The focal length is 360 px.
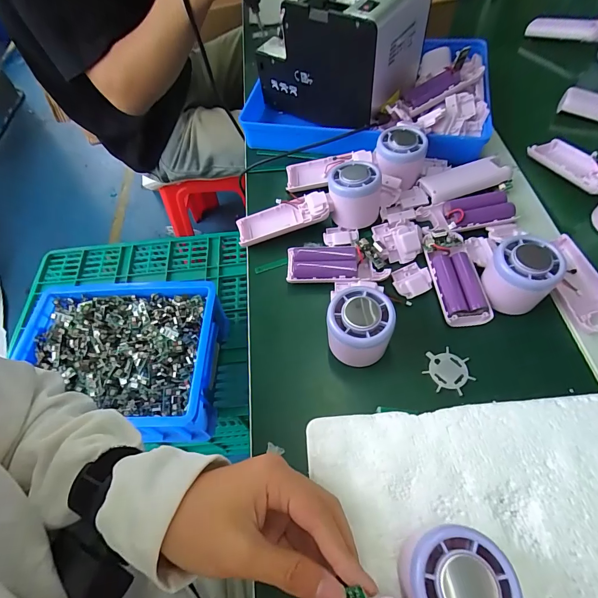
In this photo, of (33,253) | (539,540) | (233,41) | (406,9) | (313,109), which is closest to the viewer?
(539,540)

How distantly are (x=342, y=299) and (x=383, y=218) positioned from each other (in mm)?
148

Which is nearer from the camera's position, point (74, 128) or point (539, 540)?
point (539, 540)

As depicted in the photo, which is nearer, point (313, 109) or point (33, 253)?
point (313, 109)

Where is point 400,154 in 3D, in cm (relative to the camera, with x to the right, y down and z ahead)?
(11.1, -15.9, 39.3)

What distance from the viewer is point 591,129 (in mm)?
487

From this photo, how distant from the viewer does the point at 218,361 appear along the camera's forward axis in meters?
0.716

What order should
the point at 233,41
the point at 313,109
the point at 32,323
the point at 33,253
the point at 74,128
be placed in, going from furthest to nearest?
the point at 33,253 → the point at 74,128 → the point at 233,41 → the point at 32,323 → the point at 313,109

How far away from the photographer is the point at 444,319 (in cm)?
33.9

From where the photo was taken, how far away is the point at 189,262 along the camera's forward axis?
86.2 cm

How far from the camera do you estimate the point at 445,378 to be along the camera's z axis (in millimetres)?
313

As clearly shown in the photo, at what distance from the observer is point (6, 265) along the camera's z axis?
1.809m

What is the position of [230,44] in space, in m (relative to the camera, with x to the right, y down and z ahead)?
(-0.167, -0.623, 0.875)

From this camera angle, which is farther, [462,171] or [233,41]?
[233,41]

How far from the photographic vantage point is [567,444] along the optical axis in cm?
27.0

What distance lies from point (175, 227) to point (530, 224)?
3.274ft

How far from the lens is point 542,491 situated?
0.257 m

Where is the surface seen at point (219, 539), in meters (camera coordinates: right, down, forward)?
(-0.047, 0.142, 0.212)

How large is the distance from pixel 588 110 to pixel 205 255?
73.3cm

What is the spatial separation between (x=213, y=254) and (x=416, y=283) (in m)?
0.601

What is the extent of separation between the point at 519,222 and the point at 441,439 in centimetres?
25.7

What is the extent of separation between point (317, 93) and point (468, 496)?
470mm

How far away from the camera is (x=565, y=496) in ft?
0.832
